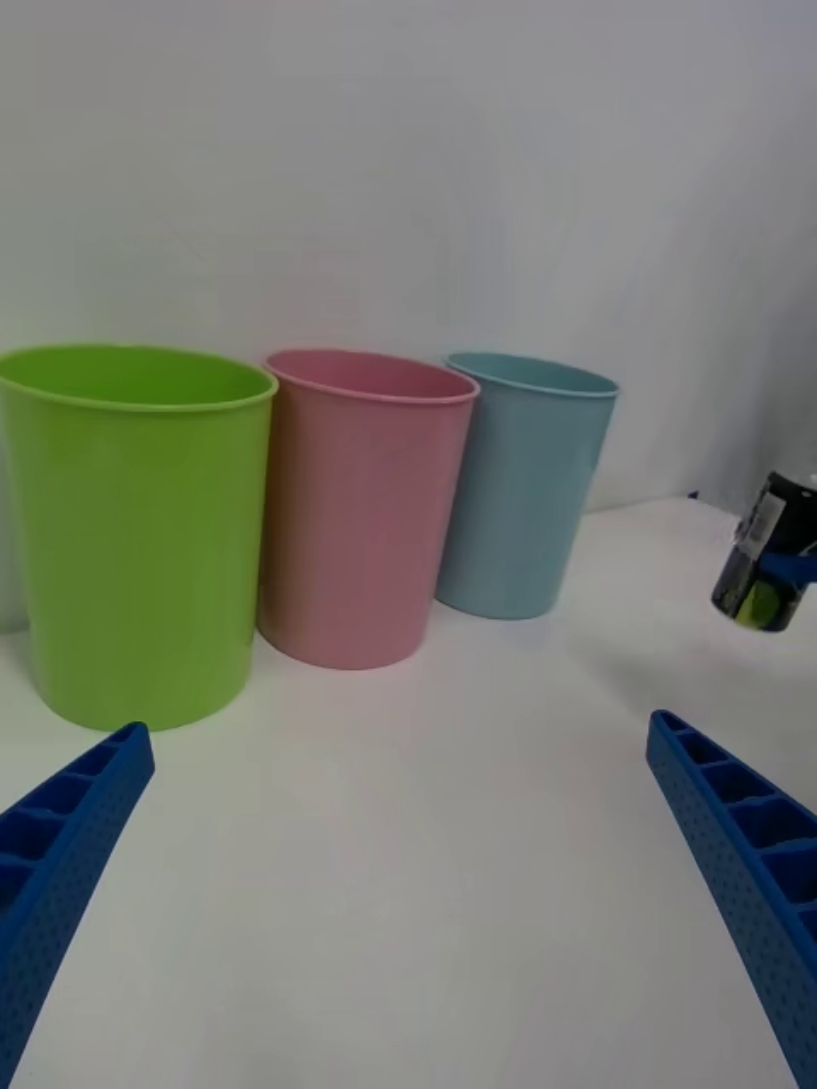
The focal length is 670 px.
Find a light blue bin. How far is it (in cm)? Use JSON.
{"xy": [531, 451], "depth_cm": 57.1}
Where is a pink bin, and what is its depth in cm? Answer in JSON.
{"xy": [361, 478], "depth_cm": 46.7}
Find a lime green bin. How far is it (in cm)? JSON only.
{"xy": [137, 513], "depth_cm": 37.9}
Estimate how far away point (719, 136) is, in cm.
77.9
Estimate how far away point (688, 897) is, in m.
0.378
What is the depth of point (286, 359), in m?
0.554
